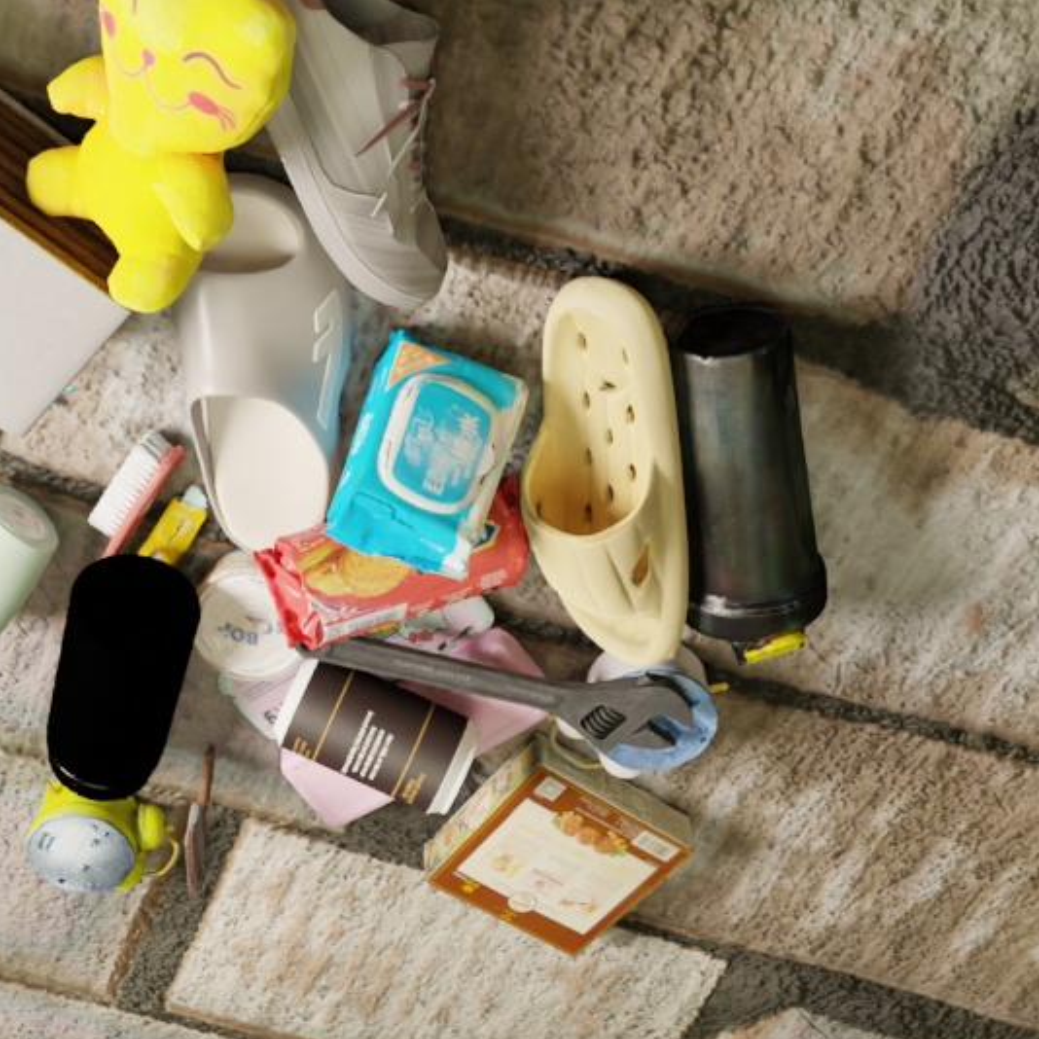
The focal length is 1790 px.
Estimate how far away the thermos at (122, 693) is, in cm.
122.7
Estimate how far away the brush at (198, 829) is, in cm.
126.2
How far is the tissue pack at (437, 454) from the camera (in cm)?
107.9
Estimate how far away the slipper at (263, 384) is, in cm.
109.2
